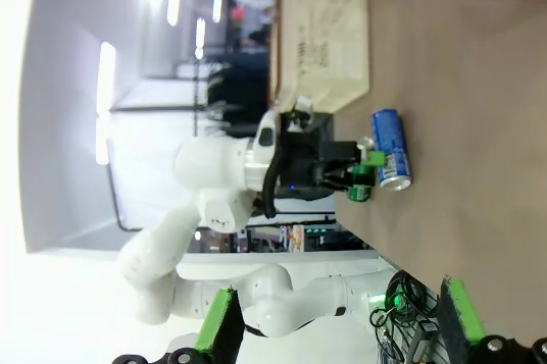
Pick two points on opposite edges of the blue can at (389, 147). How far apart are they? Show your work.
Real size ≈ 13.6 cm
Edges: (383, 111), (397, 190)
Size in pixels = √((397 - 383)² + (190 - 111)²) = 80 px
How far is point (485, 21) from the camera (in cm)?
37.1
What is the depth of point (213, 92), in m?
1.907
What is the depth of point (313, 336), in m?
1.995
